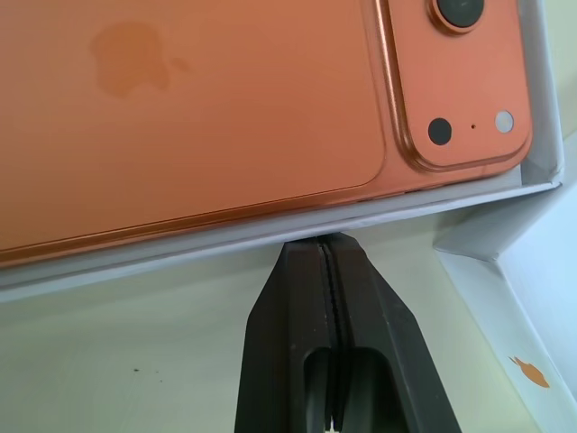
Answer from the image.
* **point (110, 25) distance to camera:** 0.08 m
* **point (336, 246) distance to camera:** 0.08 m
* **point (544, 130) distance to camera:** 0.10 m
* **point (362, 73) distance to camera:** 0.09 m
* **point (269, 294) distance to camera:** 0.07 m
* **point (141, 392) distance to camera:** 0.10 m
